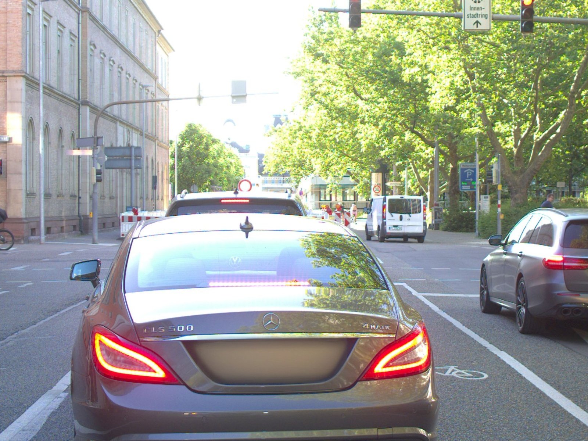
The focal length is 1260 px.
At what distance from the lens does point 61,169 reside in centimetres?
4995

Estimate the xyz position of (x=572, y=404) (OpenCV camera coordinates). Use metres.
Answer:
(2.13, 1.40, 9.65)

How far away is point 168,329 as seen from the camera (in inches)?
225

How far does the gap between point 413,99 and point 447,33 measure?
663 inches

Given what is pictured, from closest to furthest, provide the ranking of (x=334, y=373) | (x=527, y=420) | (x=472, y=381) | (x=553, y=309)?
(x=334, y=373)
(x=527, y=420)
(x=472, y=381)
(x=553, y=309)

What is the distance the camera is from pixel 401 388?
5.80 metres

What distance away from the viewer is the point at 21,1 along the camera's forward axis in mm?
44162

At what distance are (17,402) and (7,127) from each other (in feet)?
118

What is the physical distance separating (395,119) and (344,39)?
9.26m

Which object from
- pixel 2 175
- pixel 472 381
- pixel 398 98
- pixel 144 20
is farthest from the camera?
pixel 144 20

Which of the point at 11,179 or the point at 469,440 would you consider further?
the point at 11,179

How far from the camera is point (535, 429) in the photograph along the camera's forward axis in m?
8.53

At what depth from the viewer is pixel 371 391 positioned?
570cm

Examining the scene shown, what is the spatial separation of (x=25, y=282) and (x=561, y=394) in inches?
635

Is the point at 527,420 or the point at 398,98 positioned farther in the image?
the point at 398,98

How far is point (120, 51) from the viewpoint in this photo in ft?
211

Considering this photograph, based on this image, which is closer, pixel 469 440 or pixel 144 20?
pixel 469 440

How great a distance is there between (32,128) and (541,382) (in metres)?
35.7

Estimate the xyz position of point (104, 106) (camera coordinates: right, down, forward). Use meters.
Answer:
(-8.80, -5.24, 58.48)

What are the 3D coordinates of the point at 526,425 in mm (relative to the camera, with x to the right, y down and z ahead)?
(1597, 1400, 8674)

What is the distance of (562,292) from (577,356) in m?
1.00

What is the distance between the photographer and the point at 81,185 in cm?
5403

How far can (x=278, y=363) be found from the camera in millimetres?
5730
